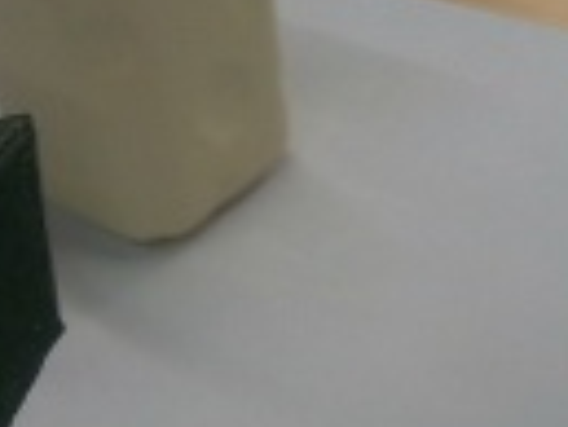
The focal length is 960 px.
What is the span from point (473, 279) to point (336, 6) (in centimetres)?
20.1

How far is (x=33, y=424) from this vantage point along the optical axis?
28.4 centimetres

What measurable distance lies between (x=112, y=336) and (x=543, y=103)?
194 mm

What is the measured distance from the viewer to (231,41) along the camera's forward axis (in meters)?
0.309

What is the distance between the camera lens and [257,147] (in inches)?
13.49

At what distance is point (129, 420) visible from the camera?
281 mm

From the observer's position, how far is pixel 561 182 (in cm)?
34.2

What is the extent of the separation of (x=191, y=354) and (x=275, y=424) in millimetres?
39

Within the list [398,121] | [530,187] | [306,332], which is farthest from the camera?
[398,121]

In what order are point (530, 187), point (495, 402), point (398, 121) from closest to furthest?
point (495, 402)
point (530, 187)
point (398, 121)

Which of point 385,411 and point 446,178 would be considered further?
point 446,178

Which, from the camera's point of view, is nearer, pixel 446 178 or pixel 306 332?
pixel 306 332

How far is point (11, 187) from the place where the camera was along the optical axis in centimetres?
9.5

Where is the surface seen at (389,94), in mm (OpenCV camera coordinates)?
(45, -50, 399)

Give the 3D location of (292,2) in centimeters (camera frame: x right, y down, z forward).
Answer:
(0.5, -10.4, 47.1)

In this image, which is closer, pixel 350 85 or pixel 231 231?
pixel 231 231

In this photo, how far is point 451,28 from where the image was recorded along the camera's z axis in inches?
17.11

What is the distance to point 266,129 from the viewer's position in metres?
0.342

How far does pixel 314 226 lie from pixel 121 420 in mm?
97

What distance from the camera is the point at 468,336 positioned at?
289 mm

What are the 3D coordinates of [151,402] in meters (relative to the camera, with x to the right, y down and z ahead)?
(-0.038, 0.055, 0.285)

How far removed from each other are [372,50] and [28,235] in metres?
0.344

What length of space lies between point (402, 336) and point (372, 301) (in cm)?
1.8
